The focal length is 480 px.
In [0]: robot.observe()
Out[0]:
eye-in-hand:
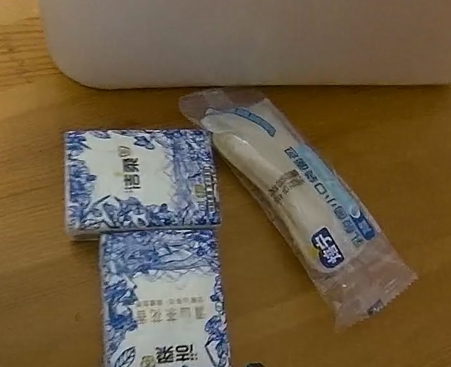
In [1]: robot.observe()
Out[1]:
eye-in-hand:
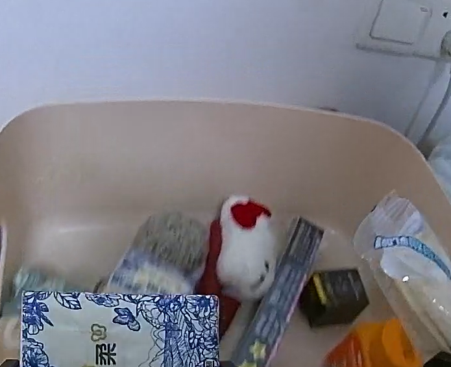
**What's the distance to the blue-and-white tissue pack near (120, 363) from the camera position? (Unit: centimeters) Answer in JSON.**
{"result_cm": 12.2}

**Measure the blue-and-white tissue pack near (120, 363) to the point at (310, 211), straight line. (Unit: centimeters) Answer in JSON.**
{"result_cm": 30.3}

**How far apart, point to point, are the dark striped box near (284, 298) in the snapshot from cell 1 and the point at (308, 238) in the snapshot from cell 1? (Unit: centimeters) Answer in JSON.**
{"result_cm": 6.1}

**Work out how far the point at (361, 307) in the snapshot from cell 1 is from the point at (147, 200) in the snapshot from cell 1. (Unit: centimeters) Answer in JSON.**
{"result_cm": 18.0}

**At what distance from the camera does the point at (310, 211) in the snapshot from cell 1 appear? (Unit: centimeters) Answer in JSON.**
{"result_cm": 40.7}

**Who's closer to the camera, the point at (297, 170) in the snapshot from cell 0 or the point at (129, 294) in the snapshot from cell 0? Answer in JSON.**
{"result": "point at (129, 294) in the snapshot from cell 0"}

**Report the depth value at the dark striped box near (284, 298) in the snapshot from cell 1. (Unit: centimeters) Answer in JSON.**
{"result_cm": 32.4}

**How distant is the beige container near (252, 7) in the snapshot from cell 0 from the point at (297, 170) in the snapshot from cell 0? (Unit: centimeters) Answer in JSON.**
{"result_cm": 7.0}

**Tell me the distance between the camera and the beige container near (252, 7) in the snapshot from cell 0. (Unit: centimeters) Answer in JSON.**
{"result_cm": 18.2}

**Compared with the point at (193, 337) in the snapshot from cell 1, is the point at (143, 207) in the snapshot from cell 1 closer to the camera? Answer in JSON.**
{"result": false}

